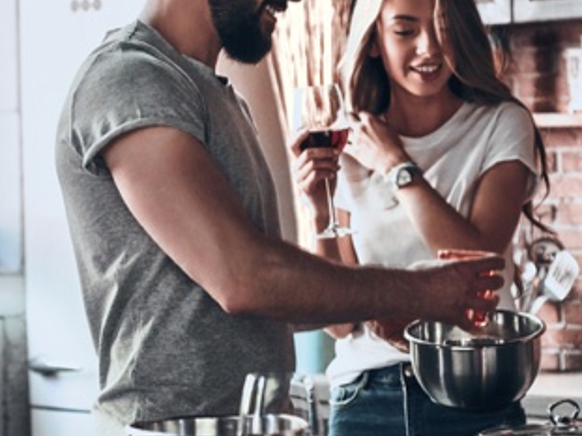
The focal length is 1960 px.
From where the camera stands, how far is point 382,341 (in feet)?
11.8

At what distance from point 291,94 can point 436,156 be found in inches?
69.6

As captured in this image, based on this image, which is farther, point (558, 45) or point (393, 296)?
point (558, 45)

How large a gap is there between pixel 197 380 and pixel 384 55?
1248mm

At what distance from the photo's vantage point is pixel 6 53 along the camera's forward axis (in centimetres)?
584

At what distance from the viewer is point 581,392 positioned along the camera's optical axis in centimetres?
497

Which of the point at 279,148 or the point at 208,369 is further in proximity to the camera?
the point at 279,148

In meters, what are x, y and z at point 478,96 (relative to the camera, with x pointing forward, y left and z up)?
(3.81, -0.36, 0.24)

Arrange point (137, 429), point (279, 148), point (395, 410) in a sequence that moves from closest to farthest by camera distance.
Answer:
point (137, 429) → point (395, 410) → point (279, 148)

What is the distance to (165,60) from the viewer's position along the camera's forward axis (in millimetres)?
2801

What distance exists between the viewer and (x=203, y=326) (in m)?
2.75

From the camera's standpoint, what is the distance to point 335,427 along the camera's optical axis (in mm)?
3633

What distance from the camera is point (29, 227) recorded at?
569 centimetres

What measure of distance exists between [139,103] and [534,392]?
2.54 meters

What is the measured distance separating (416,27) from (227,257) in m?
1.29

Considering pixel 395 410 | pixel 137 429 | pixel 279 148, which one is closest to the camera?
pixel 137 429

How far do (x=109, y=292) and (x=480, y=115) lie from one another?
4.01 feet

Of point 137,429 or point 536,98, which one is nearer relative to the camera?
point 137,429

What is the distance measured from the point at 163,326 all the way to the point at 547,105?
2.95 meters

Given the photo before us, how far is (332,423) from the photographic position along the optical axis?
3.65 meters

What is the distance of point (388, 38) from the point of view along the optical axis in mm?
3817

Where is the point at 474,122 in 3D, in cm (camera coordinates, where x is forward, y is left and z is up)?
(378, -35, 18)

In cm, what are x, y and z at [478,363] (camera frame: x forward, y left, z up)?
(291, -28, -22)
